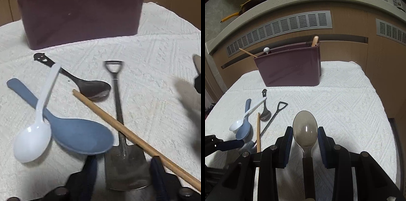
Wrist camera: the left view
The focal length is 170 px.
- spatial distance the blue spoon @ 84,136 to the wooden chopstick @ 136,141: 4.1 centimeters.
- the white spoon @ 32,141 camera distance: 12.7 centimeters.
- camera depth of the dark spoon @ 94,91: 16.5 centimeters.
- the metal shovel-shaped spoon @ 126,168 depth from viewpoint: 11.2 centimeters.
